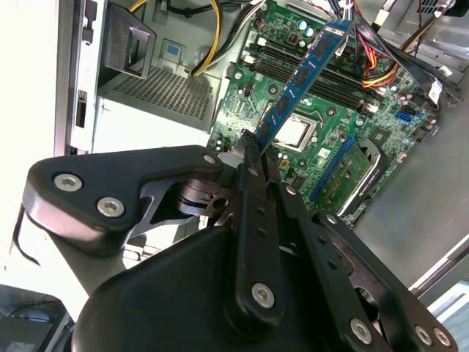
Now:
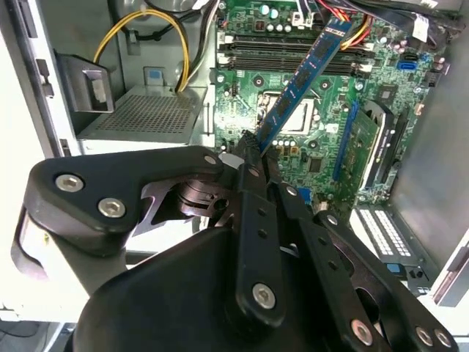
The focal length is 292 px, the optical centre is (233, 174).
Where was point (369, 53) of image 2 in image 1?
[379, 96]
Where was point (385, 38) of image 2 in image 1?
[395, 87]
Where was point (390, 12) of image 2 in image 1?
[415, 68]
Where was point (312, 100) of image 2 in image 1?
[316, 123]
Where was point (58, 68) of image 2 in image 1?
[106, 16]
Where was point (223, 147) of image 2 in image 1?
[218, 142]
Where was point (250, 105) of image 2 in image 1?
[258, 109]
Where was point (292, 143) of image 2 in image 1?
[285, 156]
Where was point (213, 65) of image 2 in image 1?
[234, 60]
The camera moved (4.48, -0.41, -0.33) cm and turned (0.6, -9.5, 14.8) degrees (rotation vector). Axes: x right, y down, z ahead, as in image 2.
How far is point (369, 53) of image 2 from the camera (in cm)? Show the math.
Match in image 1: (379, 96)
Lens distortion: small
Without the rotation = (379, 96) rotated by (-0.6, 9.5, -14.8) degrees = (416, 47)
Parallax in x = 416 - 369 = 47 px
Pixels from centre = 416 - 233 = 183 px
Depth = (focal length · move right - pixels from centre · move ahead) / parallax = (292 · 4.48 - 183 · (-0.33)) / 47 = (1308.16 - (-60.39)) / 47 = 1368.55 / 47 = 29.1 cm
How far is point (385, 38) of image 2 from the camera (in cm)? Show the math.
Match in image 1: (395, 87)
Lens distortion: small
Without the rotation = (395, 87) rotated by (-0.6, 9.5, -14.8) degrees = (432, 32)
Parallax in x = 432 - 385 = 47 px
Pixels from centre = 432 - 233 = 199 px
Depth = (focal length · move right - pixels from centre · move ahead) / parallax = (292 · 4.48 - 199 · (-0.33)) / 47 = (1308.16 - (-65.67)) / 47 = 1373.83 / 47 = 29.2 cm
